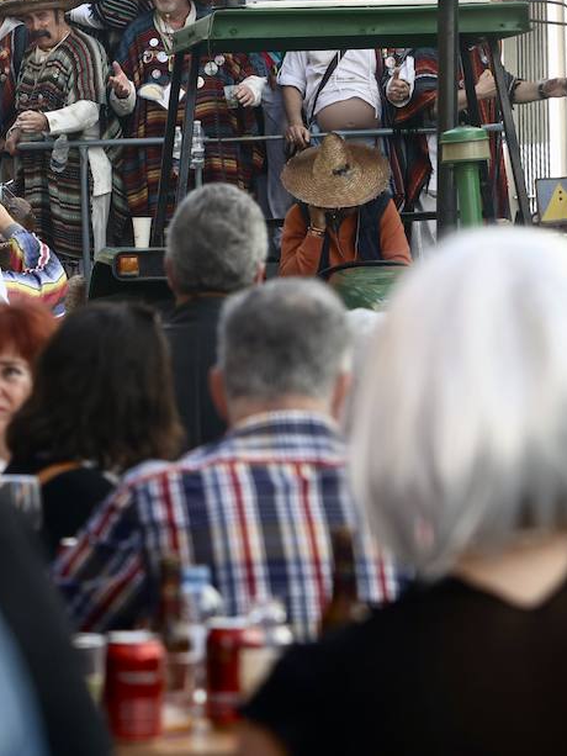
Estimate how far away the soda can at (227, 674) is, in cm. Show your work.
Edges: (226, 618), (221, 730)
Real size ≈ 16.3 cm
Size in the image = √((226 − 221)² + (730 − 618)²) = 112 px
Focal length ≈ 2610 px
Distance from the camera = focal length × real size / size in the image = 2610 × 16.3 / 112 = 379.8 cm
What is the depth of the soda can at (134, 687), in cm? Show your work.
Edges: (137, 631), (130, 743)
Real size ≈ 15.8 cm
Size in the image = √((137 − 130)² + (743 − 631)²) = 112 px
Distance from the camera = focal length × real size / size in the image = 2610 × 15.8 / 112 = 368.2 cm
